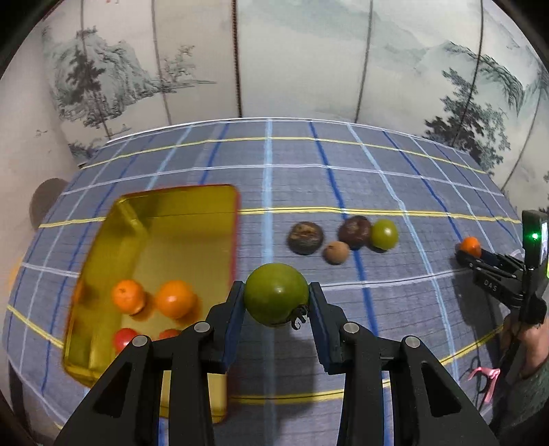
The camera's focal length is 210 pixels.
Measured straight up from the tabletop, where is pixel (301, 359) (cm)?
0.0 cm
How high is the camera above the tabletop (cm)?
19.7 cm
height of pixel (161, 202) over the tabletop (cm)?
2.9 cm
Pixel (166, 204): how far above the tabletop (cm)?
2.5 cm
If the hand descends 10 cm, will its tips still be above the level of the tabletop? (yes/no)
no
